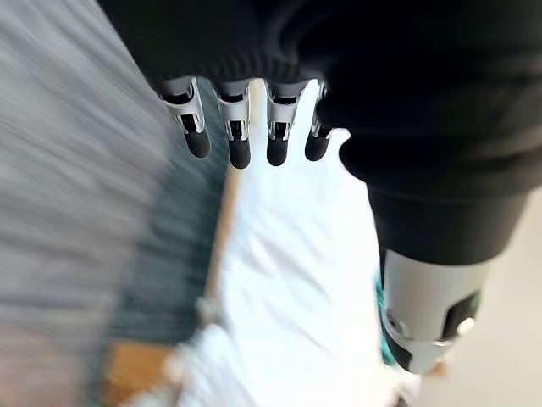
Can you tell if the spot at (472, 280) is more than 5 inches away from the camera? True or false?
False
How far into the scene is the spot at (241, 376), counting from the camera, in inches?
Approx. 17.9 inches
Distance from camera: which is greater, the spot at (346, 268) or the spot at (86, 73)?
The spot at (86, 73)
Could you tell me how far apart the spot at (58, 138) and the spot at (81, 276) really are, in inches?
Approx. 11.8 inches
